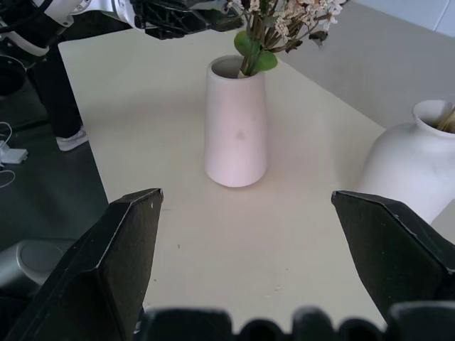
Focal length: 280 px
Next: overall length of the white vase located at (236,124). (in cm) 14.8 centimetres
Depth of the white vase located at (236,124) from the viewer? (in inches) 11.3 inches
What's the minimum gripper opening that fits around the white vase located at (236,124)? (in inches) 2.7 inches
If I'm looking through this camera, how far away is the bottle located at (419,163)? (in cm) 22.1 centimetres
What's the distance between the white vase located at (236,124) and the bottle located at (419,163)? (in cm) 16.3 centimetres
